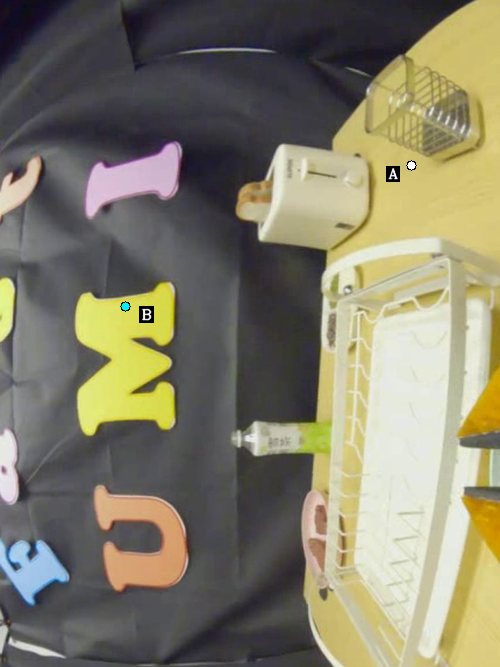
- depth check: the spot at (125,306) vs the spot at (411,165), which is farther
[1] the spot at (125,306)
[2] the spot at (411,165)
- [1]
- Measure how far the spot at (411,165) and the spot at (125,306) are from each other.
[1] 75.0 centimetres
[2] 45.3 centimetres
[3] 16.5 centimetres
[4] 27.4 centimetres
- [1]
